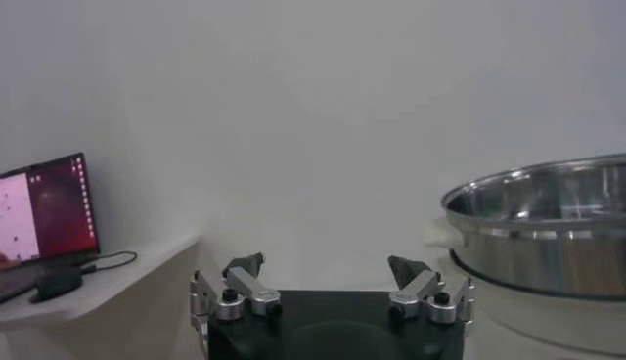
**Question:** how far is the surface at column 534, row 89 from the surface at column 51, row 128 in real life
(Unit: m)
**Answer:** 1.119

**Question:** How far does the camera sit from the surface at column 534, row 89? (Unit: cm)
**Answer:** 61.2

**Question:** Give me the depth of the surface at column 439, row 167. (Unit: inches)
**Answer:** 26.4

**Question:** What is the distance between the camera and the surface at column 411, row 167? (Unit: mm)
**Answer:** 680

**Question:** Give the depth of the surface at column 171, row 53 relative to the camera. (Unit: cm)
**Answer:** 74.0

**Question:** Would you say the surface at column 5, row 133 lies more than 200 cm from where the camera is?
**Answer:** no

